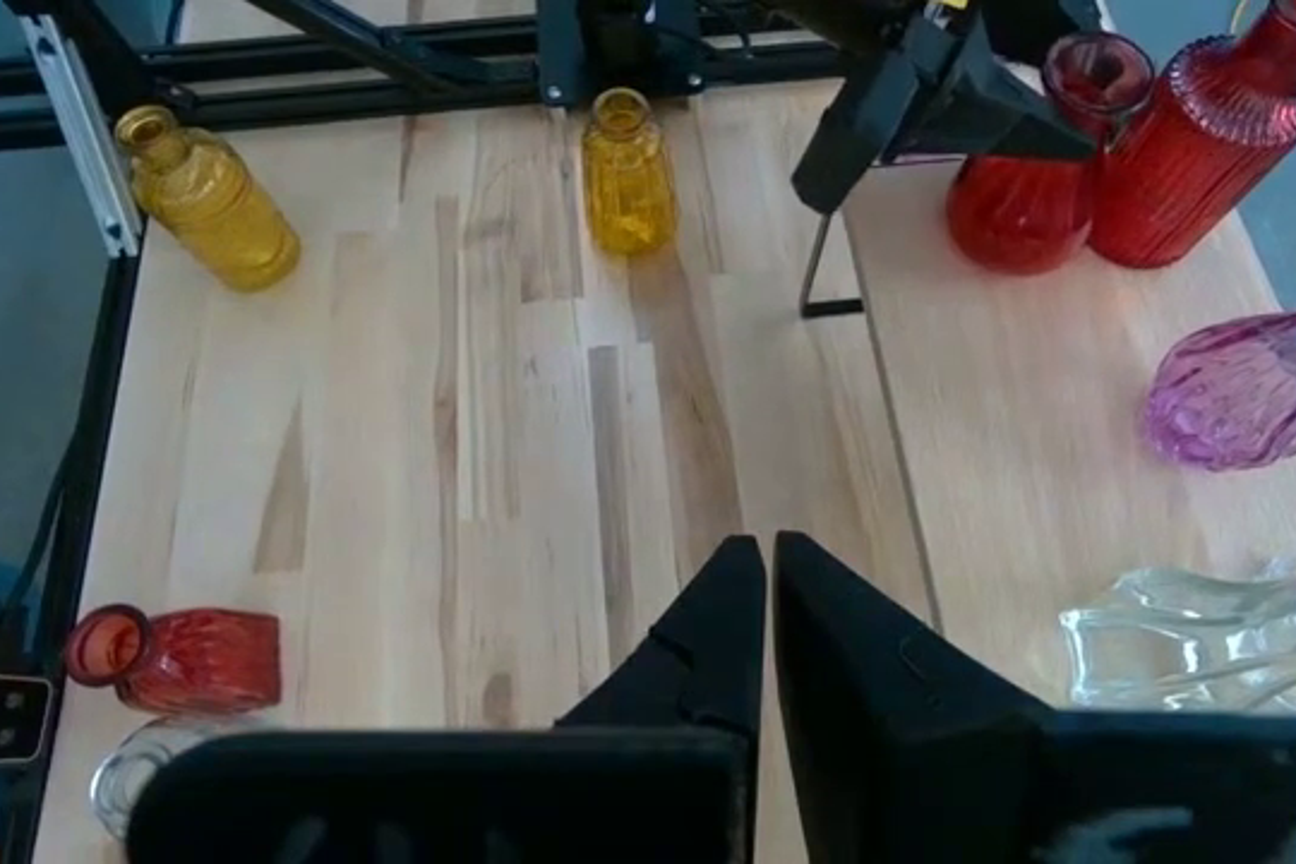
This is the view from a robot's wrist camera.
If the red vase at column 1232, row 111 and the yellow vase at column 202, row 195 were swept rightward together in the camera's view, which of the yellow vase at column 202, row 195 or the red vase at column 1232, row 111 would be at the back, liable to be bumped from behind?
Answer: the yellow vase
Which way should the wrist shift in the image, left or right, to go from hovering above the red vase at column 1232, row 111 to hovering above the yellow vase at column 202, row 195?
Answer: left
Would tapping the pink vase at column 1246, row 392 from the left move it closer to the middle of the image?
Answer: no
